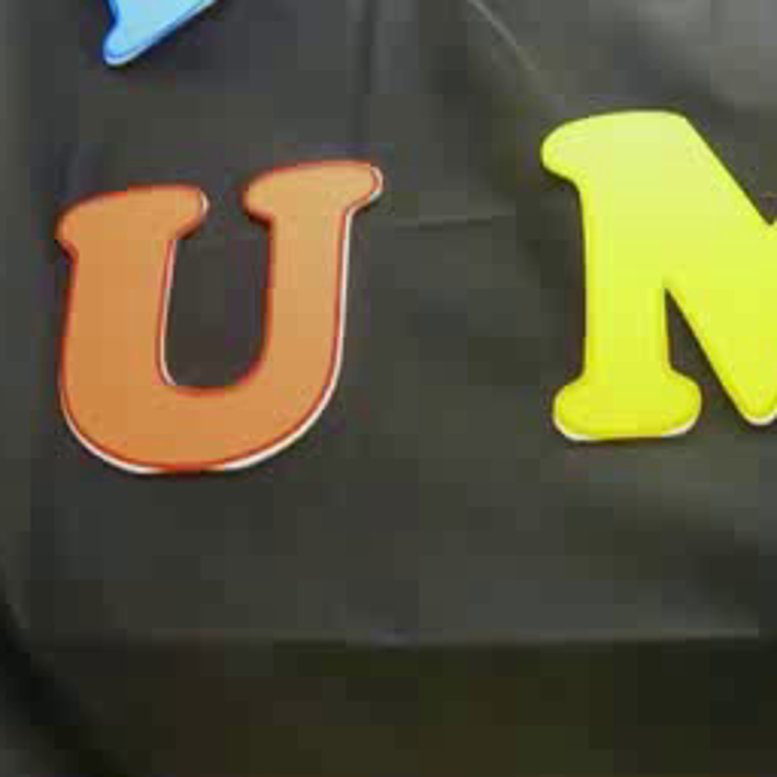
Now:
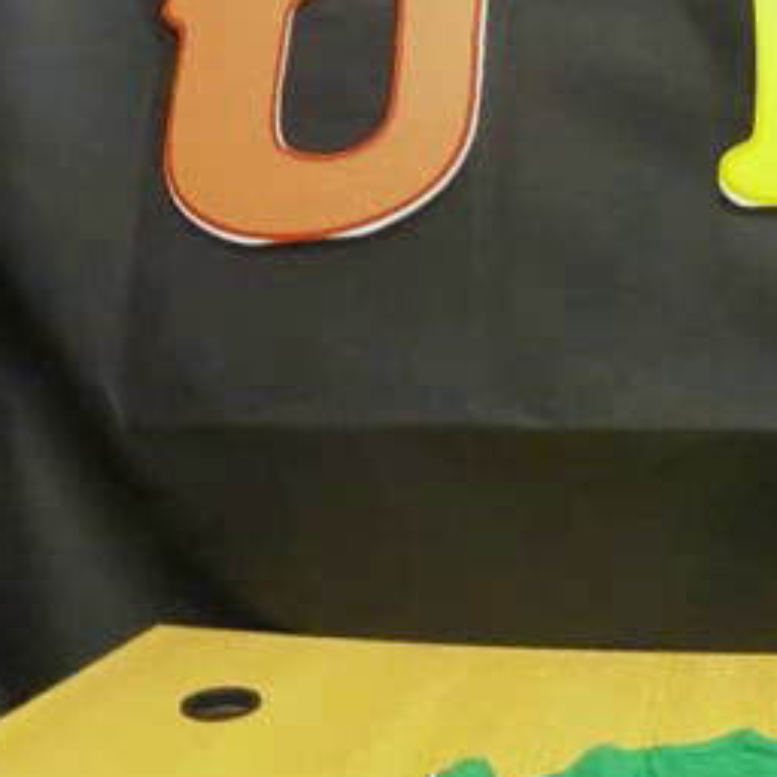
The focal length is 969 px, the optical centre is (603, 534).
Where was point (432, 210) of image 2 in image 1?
[302, 446]
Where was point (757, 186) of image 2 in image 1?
[586, 422]
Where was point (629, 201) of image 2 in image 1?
[475, 434]
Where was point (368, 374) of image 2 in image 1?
[248, 591]
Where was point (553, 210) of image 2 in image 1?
[409, 443]
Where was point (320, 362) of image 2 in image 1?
[204, 579]
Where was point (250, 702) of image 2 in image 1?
out of view
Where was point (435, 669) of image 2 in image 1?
out of view
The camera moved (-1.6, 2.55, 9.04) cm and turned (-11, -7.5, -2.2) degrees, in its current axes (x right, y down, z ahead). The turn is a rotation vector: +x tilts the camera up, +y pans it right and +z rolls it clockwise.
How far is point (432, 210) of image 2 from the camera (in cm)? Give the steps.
Match in image 1: (302, 446)
Lens distortion: too large to triangulate
Estimated depth ≈ 63.3 cm
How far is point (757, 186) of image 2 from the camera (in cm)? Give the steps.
Match in image 1: (586, 422)
Lens distortion: too large to triangulate
Estimated depth ≈ 59.1 cm
